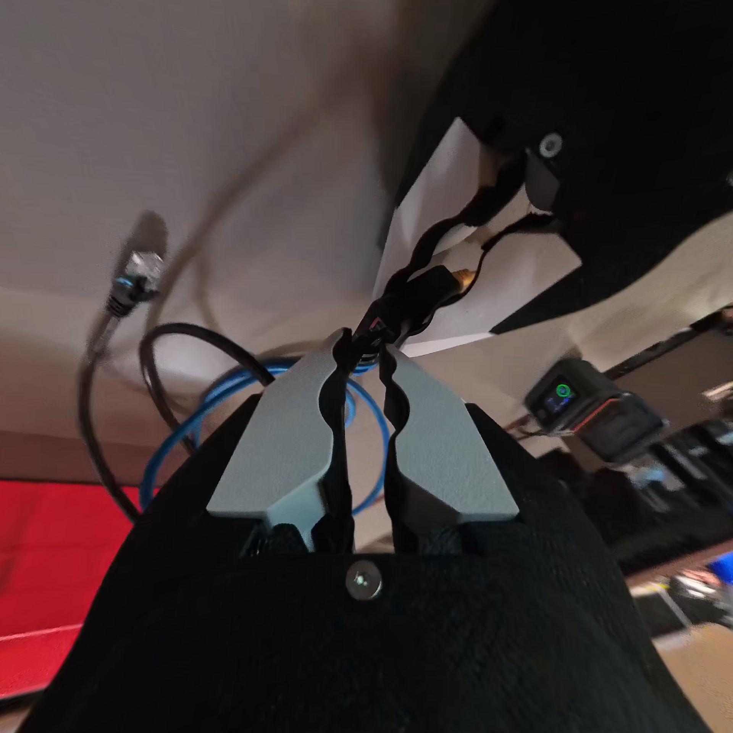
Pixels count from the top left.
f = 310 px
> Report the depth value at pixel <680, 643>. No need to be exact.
40 inches.
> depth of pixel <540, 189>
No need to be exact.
Its depth is about 5 inches.
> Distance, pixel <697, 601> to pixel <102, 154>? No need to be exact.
roughly 81 inches
